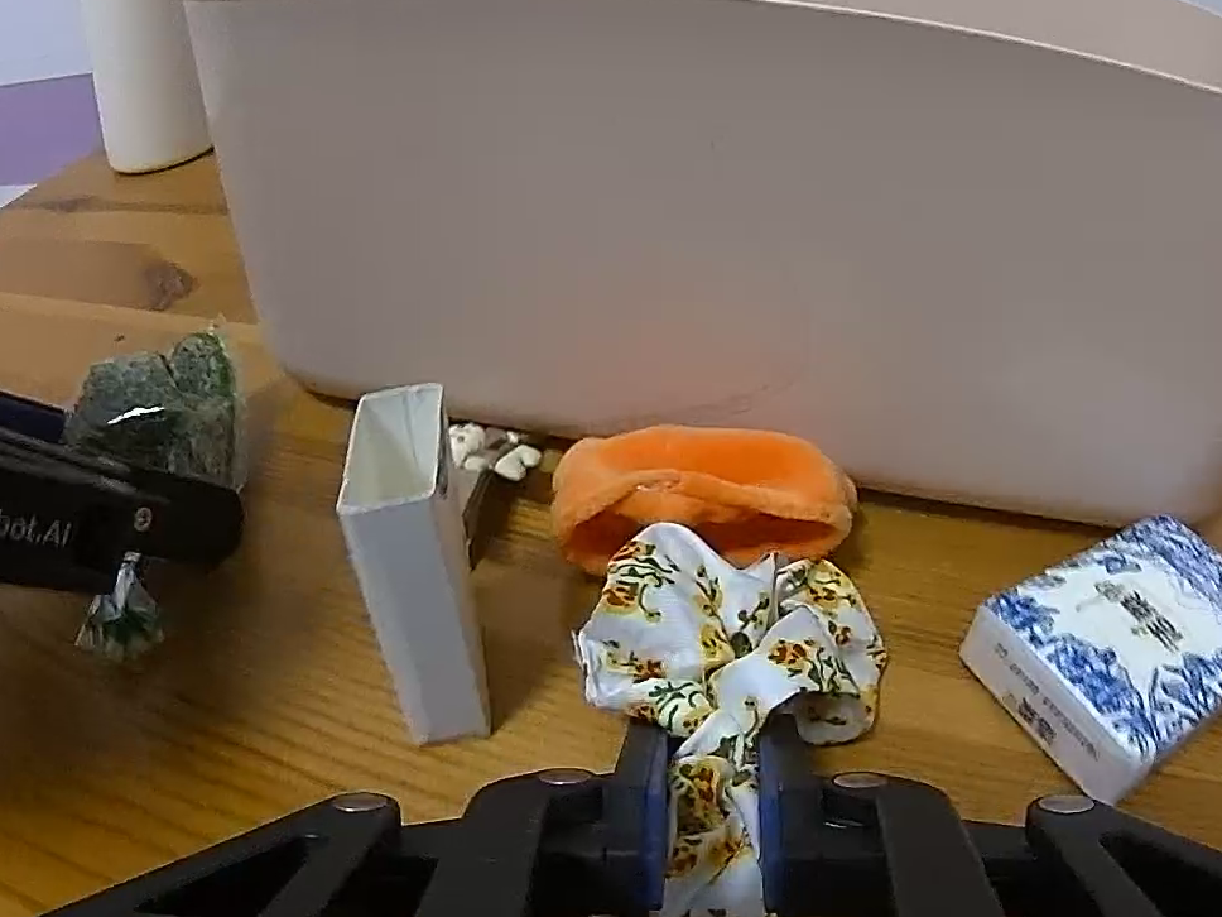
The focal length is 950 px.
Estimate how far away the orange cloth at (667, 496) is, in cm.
19.5
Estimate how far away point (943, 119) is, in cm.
15.3
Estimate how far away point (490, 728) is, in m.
0.170
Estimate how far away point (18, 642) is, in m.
0.175
